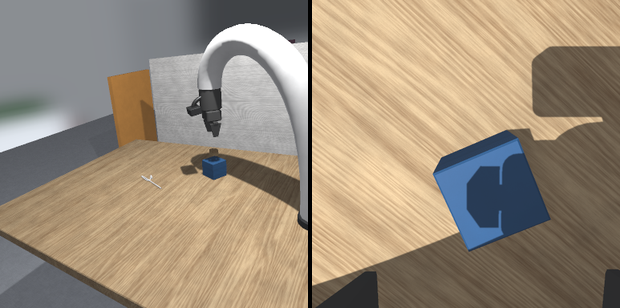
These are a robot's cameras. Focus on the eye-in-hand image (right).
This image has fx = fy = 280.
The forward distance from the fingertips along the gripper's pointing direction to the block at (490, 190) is 0.100 m.
